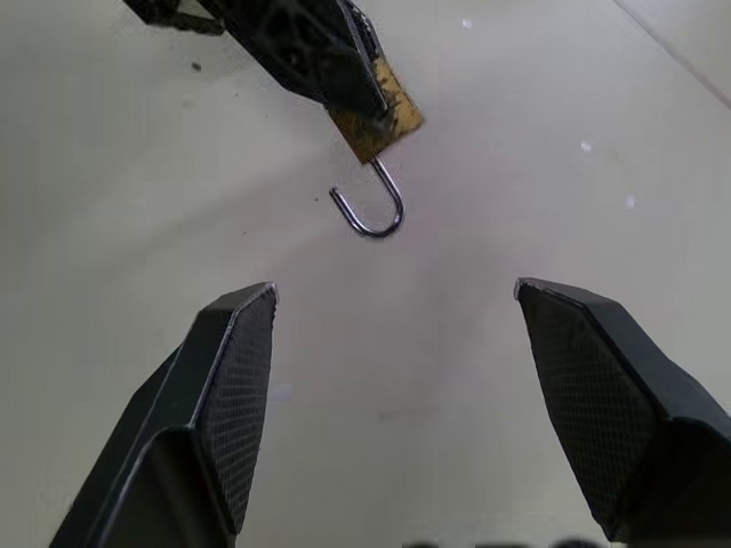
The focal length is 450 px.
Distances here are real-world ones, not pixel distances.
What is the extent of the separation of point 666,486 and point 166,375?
72mm

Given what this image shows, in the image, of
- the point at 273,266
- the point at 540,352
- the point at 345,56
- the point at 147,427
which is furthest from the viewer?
the point at 273,266

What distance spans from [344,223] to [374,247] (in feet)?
0.05

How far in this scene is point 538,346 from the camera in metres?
0.10

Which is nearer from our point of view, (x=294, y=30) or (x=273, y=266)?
(x=294, y=30)

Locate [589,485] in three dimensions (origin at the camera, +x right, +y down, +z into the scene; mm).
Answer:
(38, 35, 74)

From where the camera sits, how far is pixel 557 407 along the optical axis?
0.09 m

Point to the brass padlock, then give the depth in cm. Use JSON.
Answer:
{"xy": [382, 110], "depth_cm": 13.6}

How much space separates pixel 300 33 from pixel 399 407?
0.11 m

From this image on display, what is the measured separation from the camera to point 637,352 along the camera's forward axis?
6.6 cm

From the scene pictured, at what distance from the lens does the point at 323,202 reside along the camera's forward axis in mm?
180

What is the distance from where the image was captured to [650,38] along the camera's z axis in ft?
0.83

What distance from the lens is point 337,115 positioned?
14.5cm

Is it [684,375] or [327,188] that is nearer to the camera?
[684,375]

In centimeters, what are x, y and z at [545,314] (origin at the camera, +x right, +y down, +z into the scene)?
(3.7, 0.8, 9.0)

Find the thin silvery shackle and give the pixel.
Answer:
(375, 211)

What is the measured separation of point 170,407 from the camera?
61 millimetres

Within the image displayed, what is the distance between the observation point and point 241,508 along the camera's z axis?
0.07 metres

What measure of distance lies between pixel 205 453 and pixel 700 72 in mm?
314
